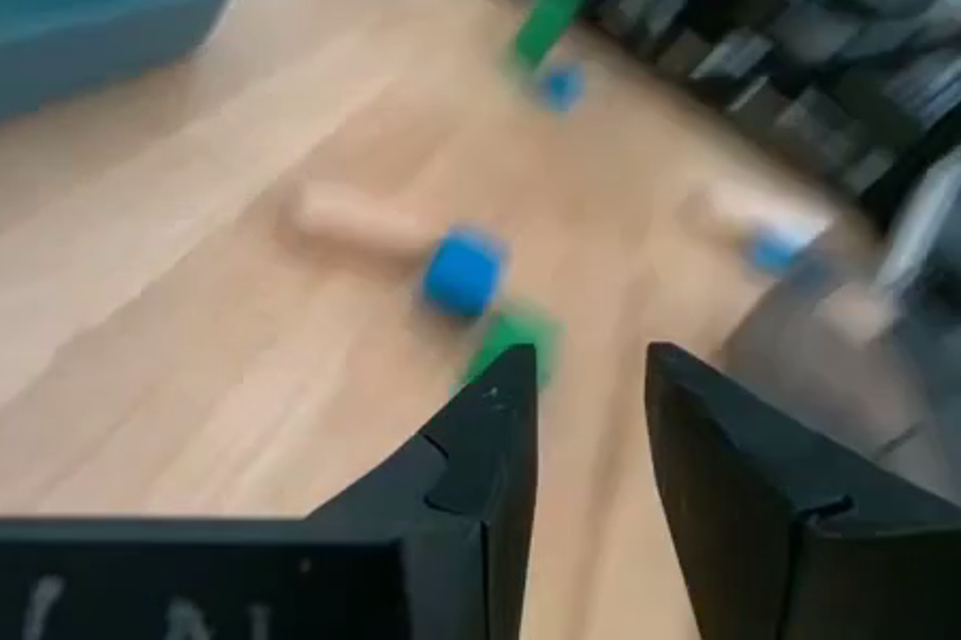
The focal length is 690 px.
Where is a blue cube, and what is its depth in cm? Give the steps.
Pixel: (462, 278)
Edges: (432, 257), (497, 289)
Span in pixels = √((497 - 432)² + (289 - 257)²) = 72 px
True span ≈ 3.2 cm
Depth = focal length · true span / span in pixels = 690 · 3.2 / 72 = 30.7 cm
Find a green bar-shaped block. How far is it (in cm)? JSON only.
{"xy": [556, 7], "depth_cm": 51.4}
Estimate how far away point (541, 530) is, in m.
0.258
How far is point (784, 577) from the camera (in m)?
0.061
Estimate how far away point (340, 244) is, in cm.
30.2
